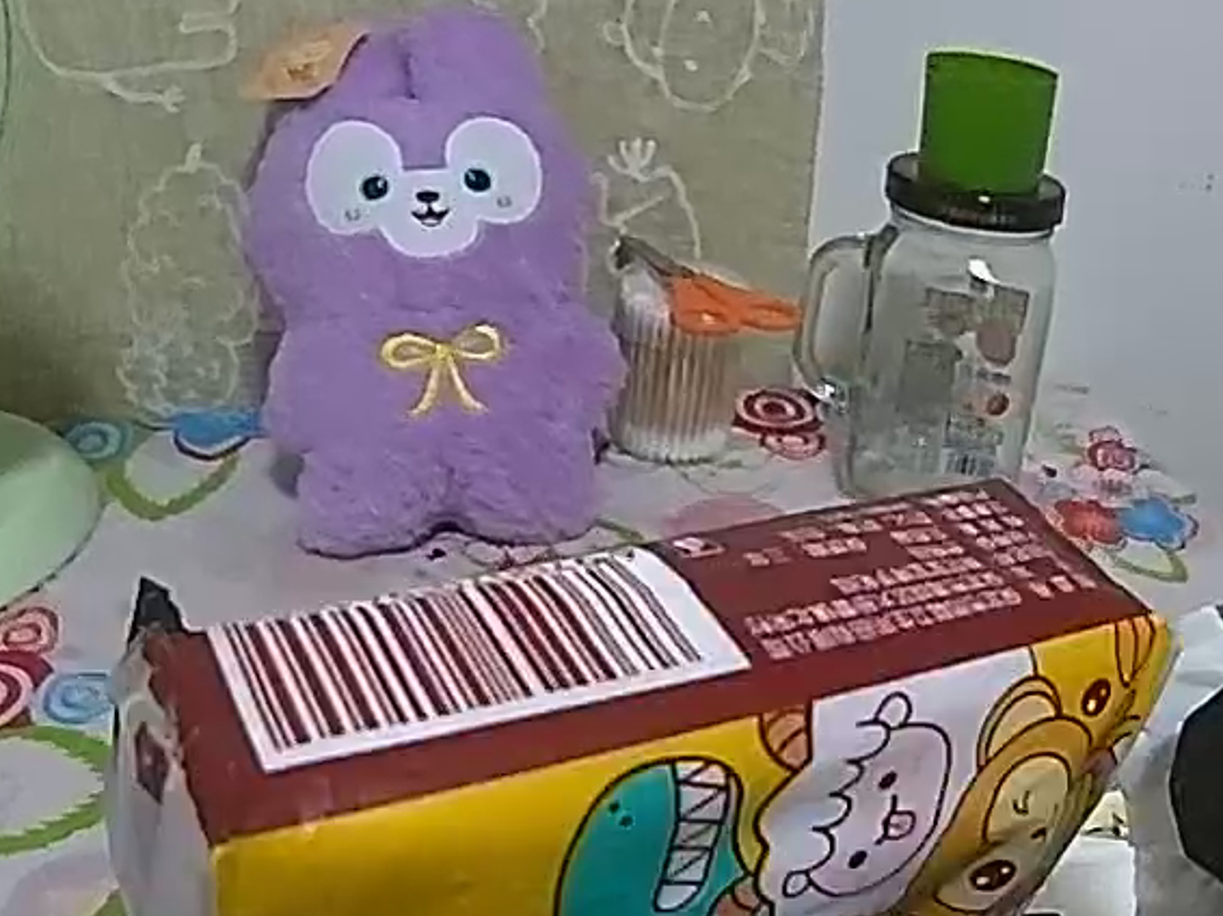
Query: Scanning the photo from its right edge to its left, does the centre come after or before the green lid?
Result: After.
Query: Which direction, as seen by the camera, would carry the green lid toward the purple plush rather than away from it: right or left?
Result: Left.
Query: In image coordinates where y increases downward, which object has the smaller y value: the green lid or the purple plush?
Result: The green lid.
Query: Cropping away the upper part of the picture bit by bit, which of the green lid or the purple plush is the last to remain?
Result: The purple plush.
